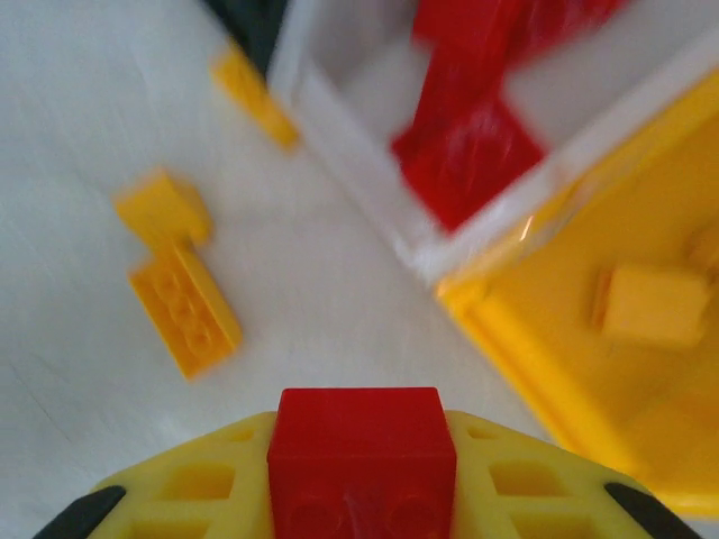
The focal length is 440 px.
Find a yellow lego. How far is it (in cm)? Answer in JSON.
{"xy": [185, 305], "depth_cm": 22.1}
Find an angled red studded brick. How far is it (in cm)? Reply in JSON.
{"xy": [363, 459], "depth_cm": 7.0}
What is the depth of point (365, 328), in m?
0.23
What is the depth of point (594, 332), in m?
0.21
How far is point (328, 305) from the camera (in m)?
0.23
